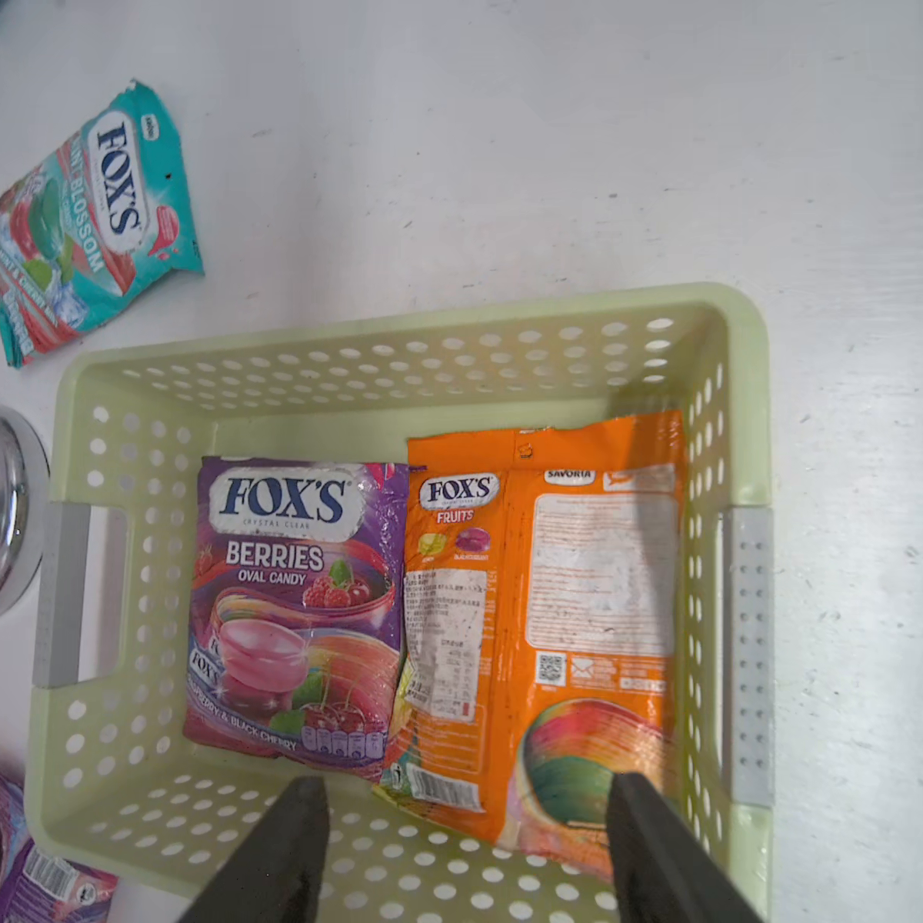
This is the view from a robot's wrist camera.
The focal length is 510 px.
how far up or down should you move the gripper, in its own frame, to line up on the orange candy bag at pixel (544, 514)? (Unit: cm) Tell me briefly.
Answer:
Move 2.3 centimeters down.
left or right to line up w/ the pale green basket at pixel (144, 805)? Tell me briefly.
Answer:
I'd say left.
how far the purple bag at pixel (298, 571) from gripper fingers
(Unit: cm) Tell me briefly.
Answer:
17.5 centimeters.
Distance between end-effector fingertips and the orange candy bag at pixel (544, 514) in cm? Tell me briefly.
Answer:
Looks like 14.7 centimeters.
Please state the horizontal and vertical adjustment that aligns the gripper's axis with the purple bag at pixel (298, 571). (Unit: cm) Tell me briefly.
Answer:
Shift 6.9 centimeters left and 6.1 centimeters down.
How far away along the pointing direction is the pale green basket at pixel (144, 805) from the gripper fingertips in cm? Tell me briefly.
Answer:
9.6 centimeters along the approach axis.
